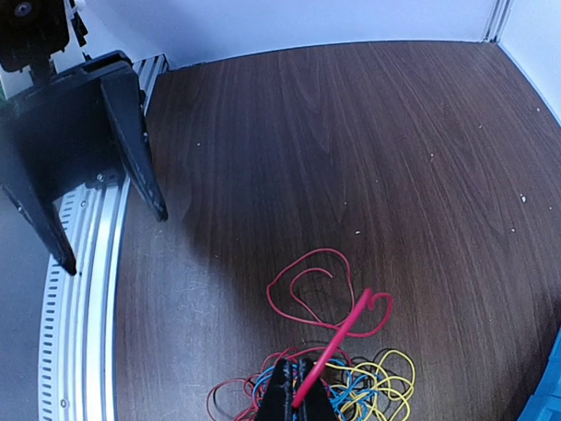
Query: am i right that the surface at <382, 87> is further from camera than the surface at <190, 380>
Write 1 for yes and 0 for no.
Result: 1
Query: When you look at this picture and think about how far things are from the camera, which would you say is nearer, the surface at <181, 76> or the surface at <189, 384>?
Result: the surface at <189, 384>
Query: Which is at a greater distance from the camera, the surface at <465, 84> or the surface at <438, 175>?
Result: the surface at <465, 84>
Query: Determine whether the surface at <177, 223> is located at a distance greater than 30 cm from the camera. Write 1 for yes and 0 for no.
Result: 1
